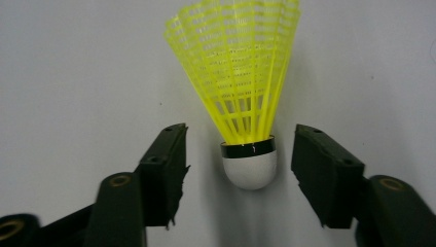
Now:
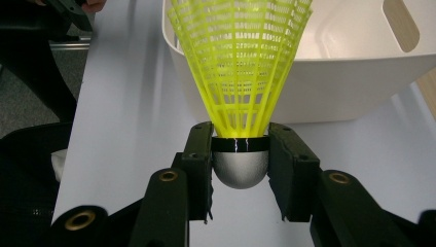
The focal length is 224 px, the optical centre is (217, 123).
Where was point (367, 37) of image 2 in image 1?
out of view
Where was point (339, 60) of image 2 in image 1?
out of view
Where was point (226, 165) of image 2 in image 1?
moved
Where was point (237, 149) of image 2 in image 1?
moved
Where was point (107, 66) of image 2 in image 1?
out of view
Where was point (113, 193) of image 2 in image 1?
[65, 55]
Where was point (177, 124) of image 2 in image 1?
out of view
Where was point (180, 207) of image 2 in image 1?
on the gripper
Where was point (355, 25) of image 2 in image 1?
out of view
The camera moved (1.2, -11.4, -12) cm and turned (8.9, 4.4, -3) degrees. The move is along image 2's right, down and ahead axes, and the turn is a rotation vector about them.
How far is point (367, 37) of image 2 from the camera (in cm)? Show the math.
In image 1: out of view, so can't triangulate
Estimated depth: about 29.7 cm
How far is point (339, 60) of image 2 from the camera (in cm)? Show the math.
In image 1: out of view, so can't triangulate
Estimated depth: about 16.9 cm
